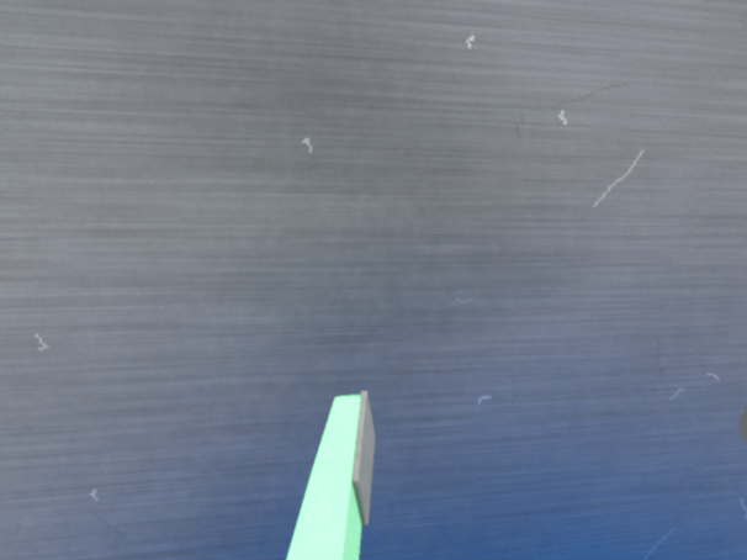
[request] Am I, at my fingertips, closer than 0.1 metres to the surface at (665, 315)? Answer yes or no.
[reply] yes
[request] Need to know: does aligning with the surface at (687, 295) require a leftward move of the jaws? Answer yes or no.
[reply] no
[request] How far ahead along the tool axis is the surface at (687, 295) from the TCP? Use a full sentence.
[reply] Along the gripper's pointing direction, the surface at (687, 295) lies ahead of the fingertips by 52 millimetres.
